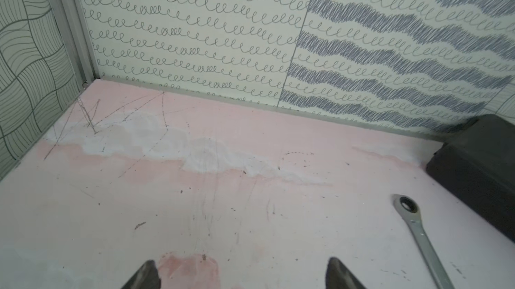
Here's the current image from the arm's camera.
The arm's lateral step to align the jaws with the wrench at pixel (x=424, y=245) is 24 centimeters to the right.
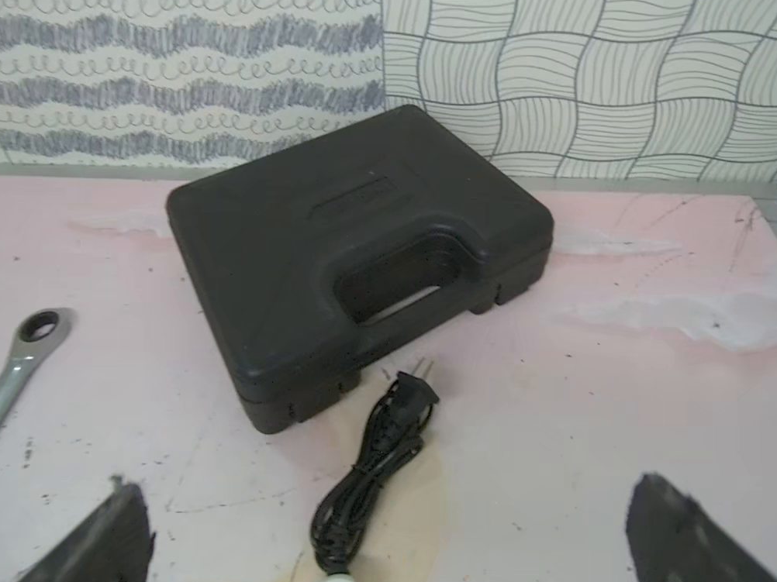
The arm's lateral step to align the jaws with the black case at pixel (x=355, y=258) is 2 centimeters to the left.
